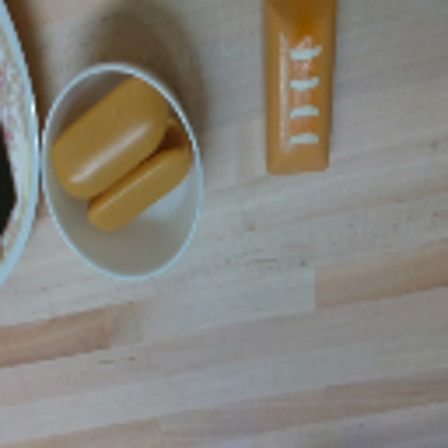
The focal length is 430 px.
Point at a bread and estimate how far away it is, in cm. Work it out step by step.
Location: (302, 92)
Edge pixels: (267, 87), (330, 87)
Span in the image = 330 - 267 = 63 px
Physical span ≈ 4.4 cm
Distance from the camera = focal length · physical span / span in the image = 430 · 4.4 / 63 = 30.0 cm
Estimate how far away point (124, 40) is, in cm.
31.9
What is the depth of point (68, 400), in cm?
43.9
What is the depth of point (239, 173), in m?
0.354
